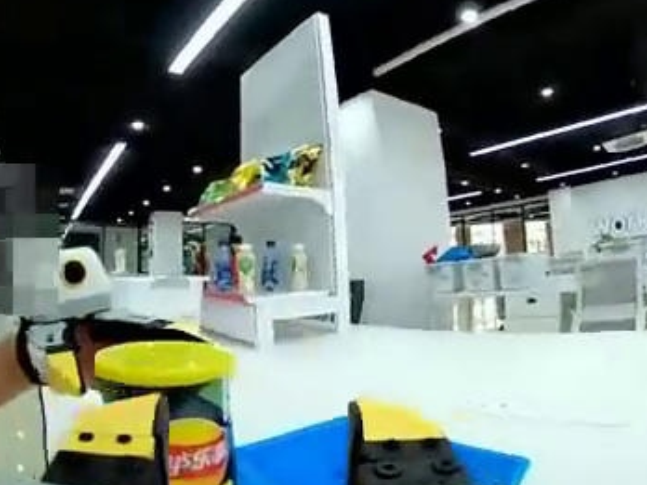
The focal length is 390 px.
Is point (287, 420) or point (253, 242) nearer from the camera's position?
point (287, 420)

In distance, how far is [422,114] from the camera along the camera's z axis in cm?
372.0

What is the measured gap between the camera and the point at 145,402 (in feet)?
0.304

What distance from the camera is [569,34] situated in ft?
8.855

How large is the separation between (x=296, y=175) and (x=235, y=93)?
8.580 feet

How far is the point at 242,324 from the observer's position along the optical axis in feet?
4.133

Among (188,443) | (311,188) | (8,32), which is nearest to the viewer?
(188,443)

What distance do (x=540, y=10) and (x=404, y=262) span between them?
243.7cm

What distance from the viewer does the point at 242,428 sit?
54.7 centimetres

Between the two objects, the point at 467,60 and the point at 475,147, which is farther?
the point at 475,147

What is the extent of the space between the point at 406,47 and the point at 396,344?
9.249ft

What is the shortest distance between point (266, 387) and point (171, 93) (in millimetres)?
3475

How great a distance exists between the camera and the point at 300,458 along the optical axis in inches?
14.50

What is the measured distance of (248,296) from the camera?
4.035 feet

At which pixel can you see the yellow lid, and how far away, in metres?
[160,363], 0.161 metres

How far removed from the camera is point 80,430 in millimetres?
73

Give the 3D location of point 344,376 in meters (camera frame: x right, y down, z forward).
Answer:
(0.054, 0.300, 0.847)

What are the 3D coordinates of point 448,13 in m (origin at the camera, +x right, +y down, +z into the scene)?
(1.066, -1.770, 2.624)
